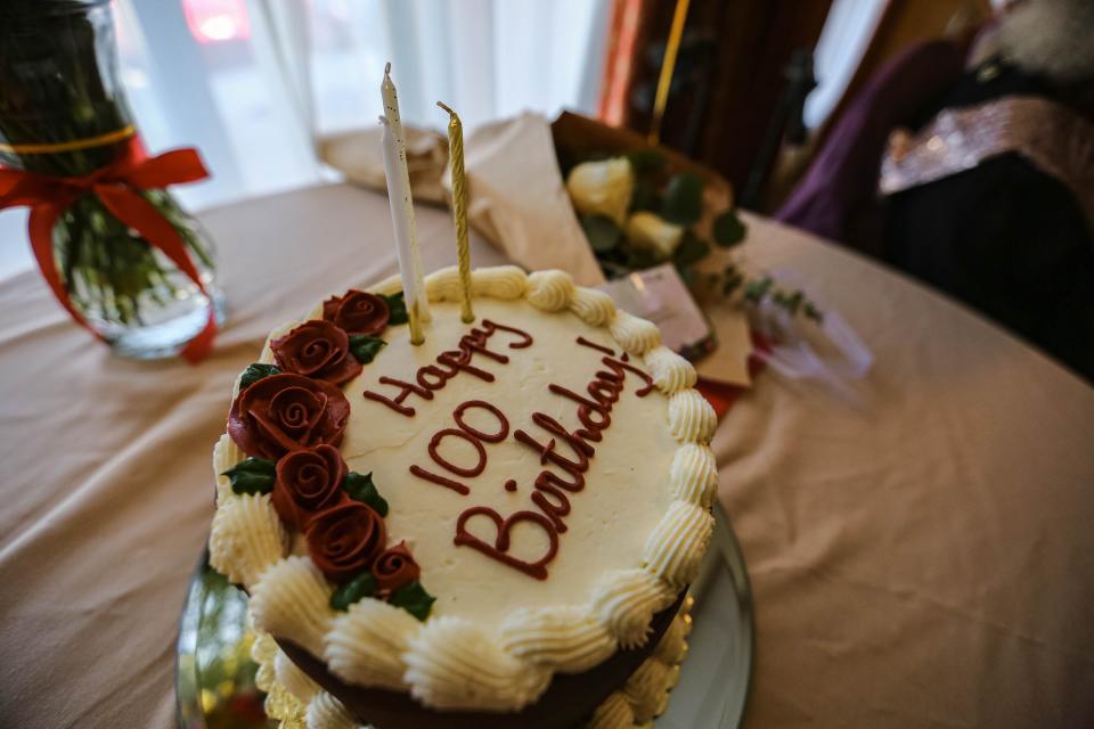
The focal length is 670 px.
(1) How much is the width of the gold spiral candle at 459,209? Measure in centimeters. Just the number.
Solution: 0.5
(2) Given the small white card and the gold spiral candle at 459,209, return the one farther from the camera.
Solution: small white card
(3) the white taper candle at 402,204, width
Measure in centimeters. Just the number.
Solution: 0.7
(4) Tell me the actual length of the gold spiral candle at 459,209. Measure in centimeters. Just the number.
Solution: 8.4
